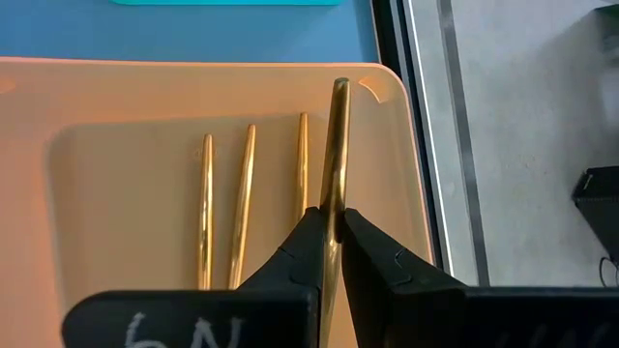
The distance from the dark block seen at (194, 324) to the orange bin seen at (127, 174) is 16.3 centimetres.
The camera depth at the dark block seen at (194, 324) is 3.4 centimetres.
The estimated distance from point (510, 101) to point (614, 217) is 84.3 centimetres.
Of the orange bin seen at (127, 174) and point (576, 127), the more remote from the camera is point (576, 127).
By my estimate, point (161, 234) is 17.6 centimetres from the camera.
distance from point (387, 276) to point (298, 31) is roughly 19.9 centimetres
